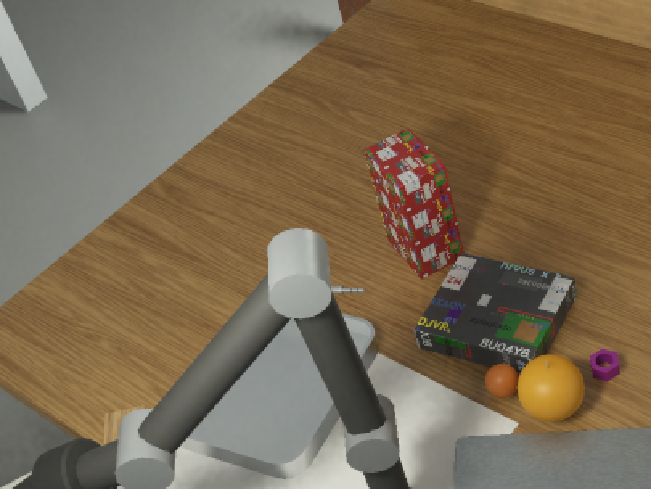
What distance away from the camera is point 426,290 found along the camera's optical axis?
60.88 inches

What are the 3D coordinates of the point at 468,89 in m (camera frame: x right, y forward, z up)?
(0.220, 1.837, 0.239)

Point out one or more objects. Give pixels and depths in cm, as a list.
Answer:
- box (415, 201): 148.0 cm
- ball (502, 380): 136.4 cm
- nut (605, 357): 138.5 cm

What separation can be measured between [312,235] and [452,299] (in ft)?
1.58

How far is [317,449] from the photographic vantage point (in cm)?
139.3

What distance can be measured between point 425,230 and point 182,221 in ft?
1.37

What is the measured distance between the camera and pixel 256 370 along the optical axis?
1.51m

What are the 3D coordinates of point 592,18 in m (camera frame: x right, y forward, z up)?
(0.415, 1.849, 0.352)

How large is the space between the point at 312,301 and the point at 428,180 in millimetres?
494

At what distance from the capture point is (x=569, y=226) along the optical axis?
157.0cm

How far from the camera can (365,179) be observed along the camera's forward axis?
1.74m

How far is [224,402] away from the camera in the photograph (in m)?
1.48

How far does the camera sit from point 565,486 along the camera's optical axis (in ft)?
4.16

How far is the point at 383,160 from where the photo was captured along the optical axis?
1500 millimetres
